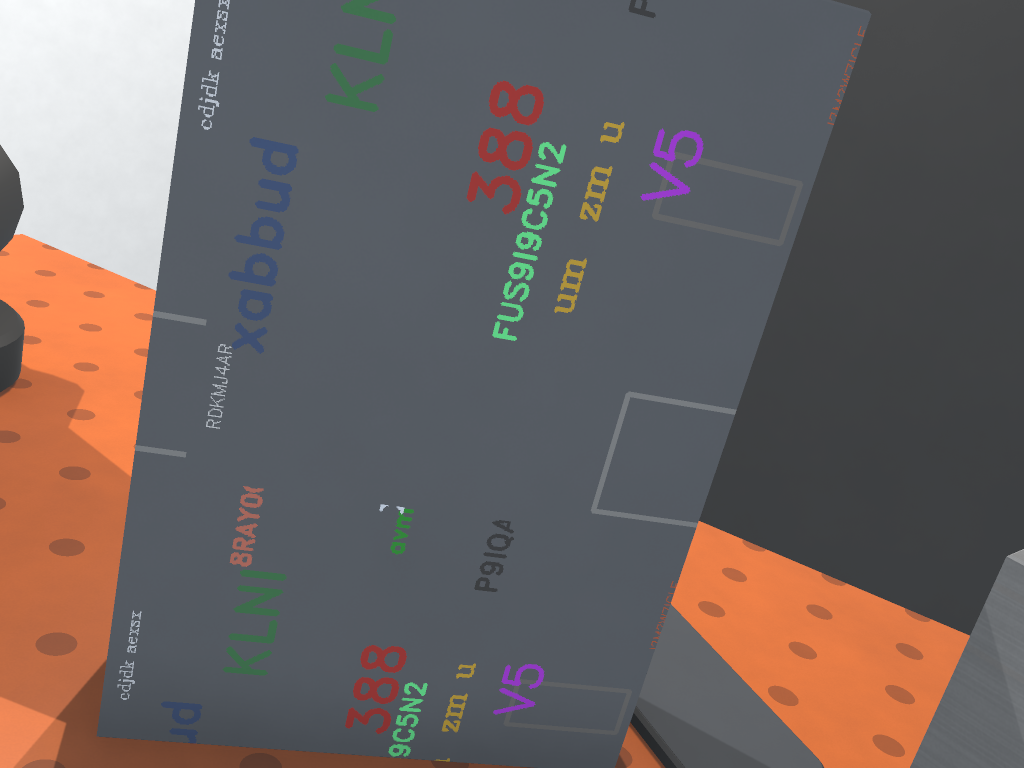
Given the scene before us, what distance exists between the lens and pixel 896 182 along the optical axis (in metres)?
0.726

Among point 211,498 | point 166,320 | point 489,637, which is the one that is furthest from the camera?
point 489,637

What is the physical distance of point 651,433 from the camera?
35.1 cm

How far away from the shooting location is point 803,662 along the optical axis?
0.519 m

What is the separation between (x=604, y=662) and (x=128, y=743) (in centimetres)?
16.9

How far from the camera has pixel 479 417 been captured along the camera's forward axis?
1.109 ft

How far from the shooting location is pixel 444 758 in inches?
15.26

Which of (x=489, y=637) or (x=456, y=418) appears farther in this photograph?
(x=489, y=637)

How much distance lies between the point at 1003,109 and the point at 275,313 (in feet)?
1.865

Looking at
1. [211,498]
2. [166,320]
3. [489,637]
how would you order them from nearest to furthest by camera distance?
1. [166,320]
2. [211,498]
3. [489,637]

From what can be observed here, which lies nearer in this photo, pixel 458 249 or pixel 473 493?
pixel 458 249

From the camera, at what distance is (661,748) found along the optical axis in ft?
1.369

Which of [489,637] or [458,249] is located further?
[489,637]

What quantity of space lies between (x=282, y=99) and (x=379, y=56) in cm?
3.0

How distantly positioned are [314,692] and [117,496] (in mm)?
195

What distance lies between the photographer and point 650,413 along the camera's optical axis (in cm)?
34.9

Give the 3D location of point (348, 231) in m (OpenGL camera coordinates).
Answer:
(-0.048, 0.045, -0.308)

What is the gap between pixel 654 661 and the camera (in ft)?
1.548

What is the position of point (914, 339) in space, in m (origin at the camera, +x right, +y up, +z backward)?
(0.286, 0.032, -0.742)

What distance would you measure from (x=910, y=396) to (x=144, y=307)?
558 mm

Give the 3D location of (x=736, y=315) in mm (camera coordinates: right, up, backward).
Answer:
(73, 22, -341)

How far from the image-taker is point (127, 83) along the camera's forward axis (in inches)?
109.13

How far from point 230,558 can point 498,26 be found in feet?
0.613
